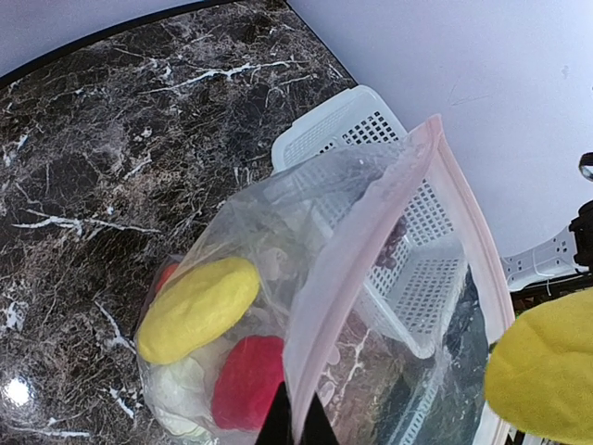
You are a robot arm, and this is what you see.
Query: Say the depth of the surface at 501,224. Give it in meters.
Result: It's about 0.67 m away.
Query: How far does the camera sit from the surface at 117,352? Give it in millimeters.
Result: The depth is 278 mm.
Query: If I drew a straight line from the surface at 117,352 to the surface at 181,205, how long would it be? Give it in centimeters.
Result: About 18 cm apart.
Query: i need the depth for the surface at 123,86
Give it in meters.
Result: 0.35 m.
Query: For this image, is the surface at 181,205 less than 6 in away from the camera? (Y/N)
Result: N
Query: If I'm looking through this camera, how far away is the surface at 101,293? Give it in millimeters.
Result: 286 mm or so.
